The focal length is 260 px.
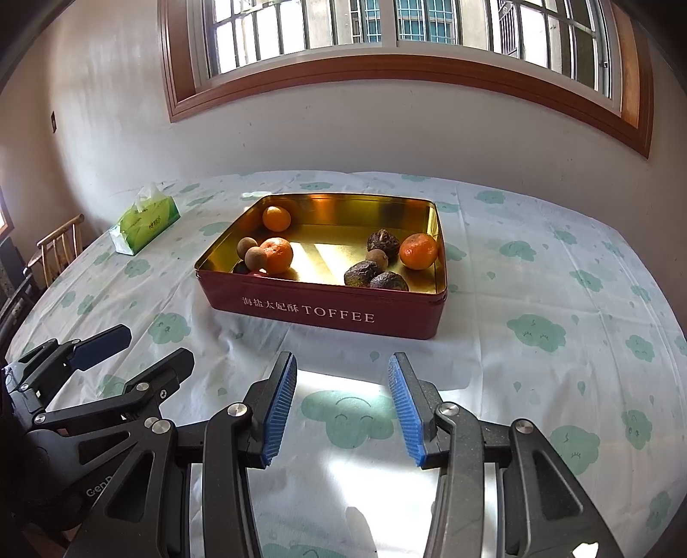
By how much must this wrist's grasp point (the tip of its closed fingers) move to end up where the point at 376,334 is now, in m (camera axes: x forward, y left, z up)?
(0.094, -0.028, 0.000)

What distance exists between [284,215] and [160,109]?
90.2 cm

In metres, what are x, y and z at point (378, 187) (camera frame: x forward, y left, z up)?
(0.465, -0.068, 0.194)

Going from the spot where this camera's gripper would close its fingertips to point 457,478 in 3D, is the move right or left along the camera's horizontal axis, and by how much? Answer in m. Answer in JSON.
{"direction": "right", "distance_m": 0.027}

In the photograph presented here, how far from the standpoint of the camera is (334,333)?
228 millimetres

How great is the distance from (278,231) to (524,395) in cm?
35.1

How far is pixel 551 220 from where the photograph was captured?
1.208ft

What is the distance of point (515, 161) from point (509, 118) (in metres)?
0.110

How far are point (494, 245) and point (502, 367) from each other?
193 mm

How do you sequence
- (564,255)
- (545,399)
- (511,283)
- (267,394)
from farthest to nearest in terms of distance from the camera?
(564,255) > (511,283) > (545,399) > (267,394)

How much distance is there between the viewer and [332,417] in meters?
0.172

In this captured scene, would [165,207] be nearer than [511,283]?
No

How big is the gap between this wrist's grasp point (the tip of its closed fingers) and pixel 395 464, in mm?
84

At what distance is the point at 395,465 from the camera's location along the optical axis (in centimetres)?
14.2

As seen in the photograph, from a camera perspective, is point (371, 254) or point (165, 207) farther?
point (165, 207)

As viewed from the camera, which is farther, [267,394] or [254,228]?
[254,228]

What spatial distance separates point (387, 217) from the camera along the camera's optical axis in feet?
1.100

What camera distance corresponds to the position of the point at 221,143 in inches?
27.53

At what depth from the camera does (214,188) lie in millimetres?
562

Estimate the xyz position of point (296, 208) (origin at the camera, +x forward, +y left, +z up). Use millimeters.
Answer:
(358, 65, 116)

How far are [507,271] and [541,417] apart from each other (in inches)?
7.18

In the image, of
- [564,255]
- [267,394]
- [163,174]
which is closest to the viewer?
[267,394]

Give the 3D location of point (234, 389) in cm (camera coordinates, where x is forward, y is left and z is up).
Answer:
(18.9, 8.7, -7.9)

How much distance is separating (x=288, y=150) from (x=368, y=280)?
605 mm

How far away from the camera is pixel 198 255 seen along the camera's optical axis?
340mm

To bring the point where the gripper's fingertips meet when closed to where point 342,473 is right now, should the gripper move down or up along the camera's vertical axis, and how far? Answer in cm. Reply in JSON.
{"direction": "down", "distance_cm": 8.1}

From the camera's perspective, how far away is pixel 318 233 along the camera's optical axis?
0.352m
